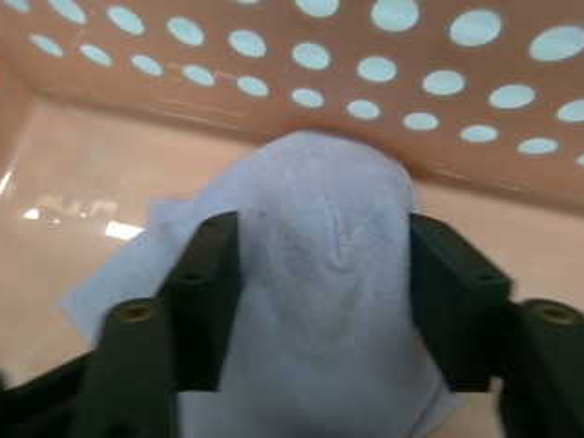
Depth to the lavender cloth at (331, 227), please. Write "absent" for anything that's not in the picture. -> 83mm.
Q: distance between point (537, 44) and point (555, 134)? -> 29mm.
